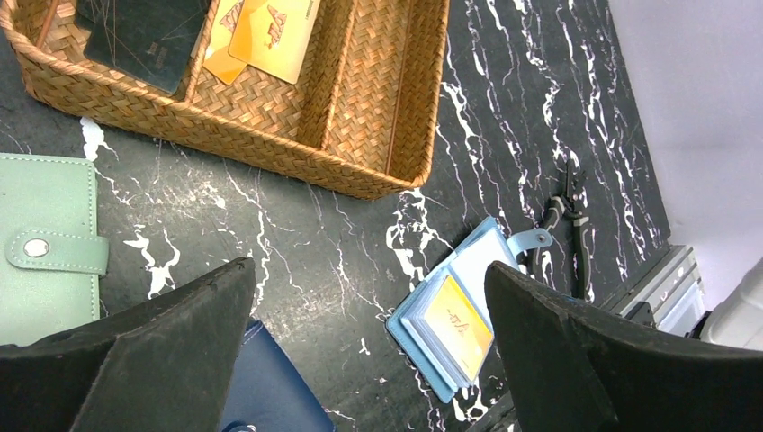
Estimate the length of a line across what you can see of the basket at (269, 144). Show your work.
Real size ≈ 25.9 cm
Opposite edges: (38, 99), (437, 99)
Size in pixels = 437 - 38 = 399 px
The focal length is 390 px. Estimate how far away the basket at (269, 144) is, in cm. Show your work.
Depth = focal length * real size / size in pixels = 390 * 25.9 / 399 = 25.3 cm
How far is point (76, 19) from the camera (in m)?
0.232
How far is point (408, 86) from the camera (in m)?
0.351
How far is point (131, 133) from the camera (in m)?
0.248
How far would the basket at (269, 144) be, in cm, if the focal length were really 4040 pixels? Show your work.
Depth = focal length * real size / size in pixels = 4040 * 25.9 / 399 = 262.2 cm
